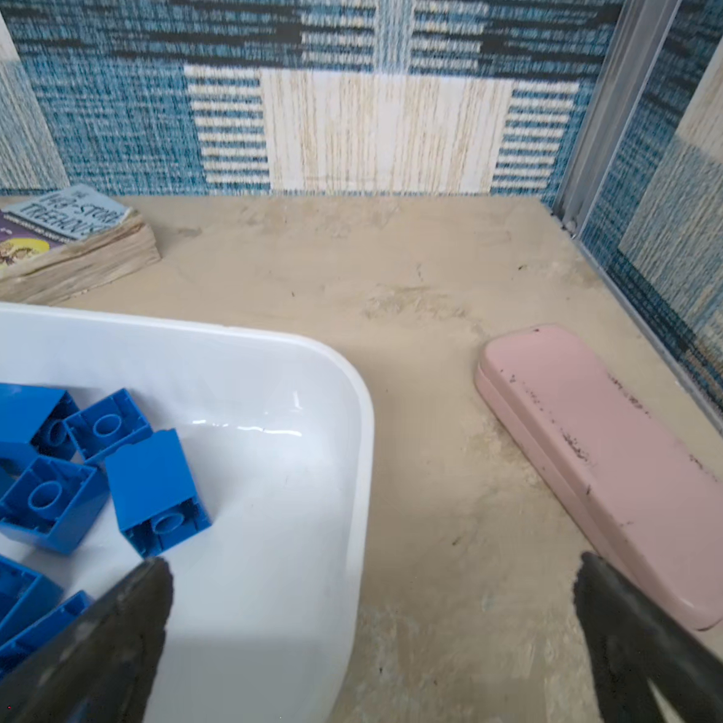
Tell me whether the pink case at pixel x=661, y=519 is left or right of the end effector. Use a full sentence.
The lateral correction needed for the pink case at pixel x=661, y=519 is to the right.
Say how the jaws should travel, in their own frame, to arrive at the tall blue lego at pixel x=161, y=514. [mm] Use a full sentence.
Move 96 millimetres to the left, 55 millimetres down and 72 millimetres forward.
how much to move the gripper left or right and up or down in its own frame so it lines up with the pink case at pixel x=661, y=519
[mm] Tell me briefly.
It's 134 millimetres to the right and 66 millimetres down.
